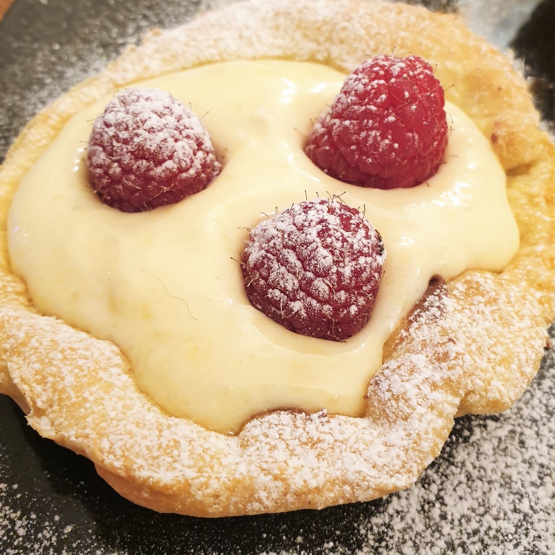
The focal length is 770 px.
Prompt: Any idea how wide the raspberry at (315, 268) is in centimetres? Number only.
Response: 1.9

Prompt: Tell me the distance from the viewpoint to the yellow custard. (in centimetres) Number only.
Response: 11.6

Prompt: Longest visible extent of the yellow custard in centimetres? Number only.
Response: 7.5

